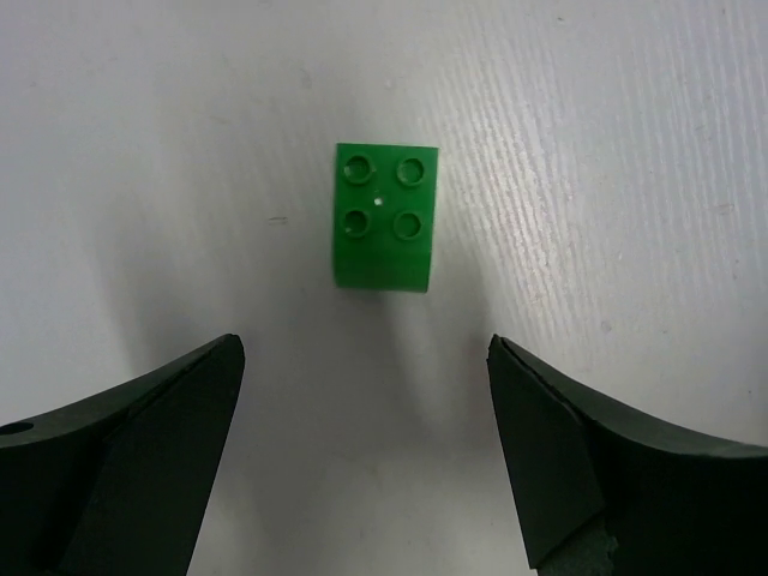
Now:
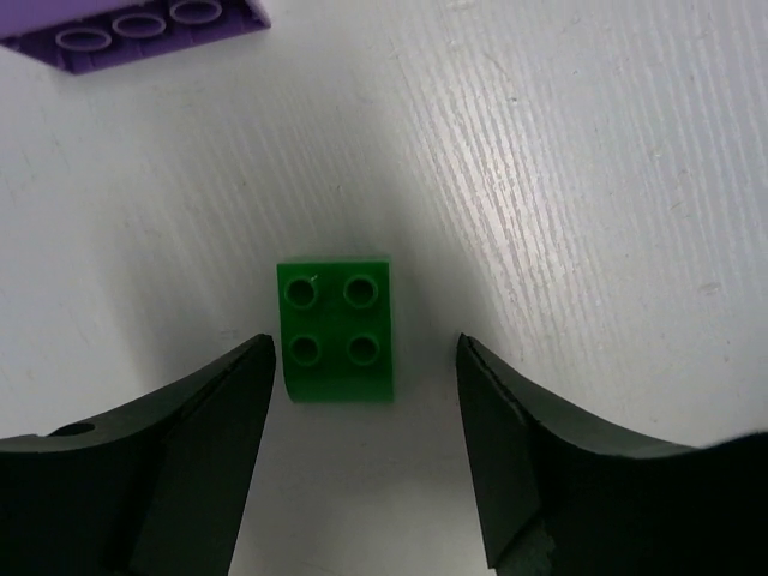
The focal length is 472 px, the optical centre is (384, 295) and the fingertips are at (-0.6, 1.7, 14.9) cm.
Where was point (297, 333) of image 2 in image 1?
[350, 206]
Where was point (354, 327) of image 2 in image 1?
[402, 204]
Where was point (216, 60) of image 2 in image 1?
out of view
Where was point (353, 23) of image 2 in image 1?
out of view
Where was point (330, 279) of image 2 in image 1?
[385, 158]
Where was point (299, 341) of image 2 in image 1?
[351, 213]
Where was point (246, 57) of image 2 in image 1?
out of view
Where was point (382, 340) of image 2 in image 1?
[425, 218]
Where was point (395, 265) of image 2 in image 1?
[442, 160]
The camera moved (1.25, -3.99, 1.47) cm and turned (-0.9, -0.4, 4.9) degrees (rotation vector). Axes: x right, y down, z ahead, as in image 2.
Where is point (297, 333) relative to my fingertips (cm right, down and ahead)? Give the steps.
In image 1: (350, 206)
Lens distortion: small
With the camera's turn undone = (350, 206) rotated by (0.9, 0.4, -4.9) degrees = (345, 201)
Disparity in y = 201 − 333 = -132 px
Pixels from centre = 201 − 295 = -94 px
Depth = (focal length × move down − pixels from centre × move ahead) / disparity = (472 × (-3.99) − (-94) × 1.47) / (-132) = (-1883.28 − (-138.18)) / (-132) = -1745.1 / (-132) = 13.2 cm
Right of the camera = (x − centre x) × depth / focal length = (297 − 384) × 13.2 / 472 = -2.4 cm
Down from the camera = (y − centre y) × depth / focal length = (333 − 295) × 13.2 / 472 = 1.1 cm
From the fingertips = (right, down, depth) − fingertips = (-2.4, 1.1, 13.2) − (-0.6, 1.7, 14.9) = (-1.8, -0.6, -1.7) cm
Between the fingers? maybe
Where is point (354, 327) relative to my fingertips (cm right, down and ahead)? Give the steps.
In image 1: (402, 204)
Lens distortion: small
With the camera's turn undone = (402, 204) rotated by (0.9, 0.4, -4.9) degrees = (397, 195)
Disparity in y = 195 − 327 = -132 px
Pixels from centre = 195 − 295 = -100 px
Depth = (focal length × move down − pixels from centre × move ahead) / disparity = (472 × (-3.99) − (-100) × 1.47) / (-132) = (-1883.28 − (-147)) / (-132) = -1736.28 / (-132) = 13.2 cm
Right of the camera = (x − centre x) × depth / focal length = (354 − 384) × 13.2 / 472 = -0.8 cm
Down from the camera = (y − centre y) × depth / focal length = (327 − 295) × 13.2 / 472 = 0.9 cm
From the fingertips = (right, down, depth) − fingertips = (-0.8, 0.9, 13.2) − (-0.6, 1.7, 14.9) = (-0.2, -0.8, -1.7) cm
Between the fingers? no
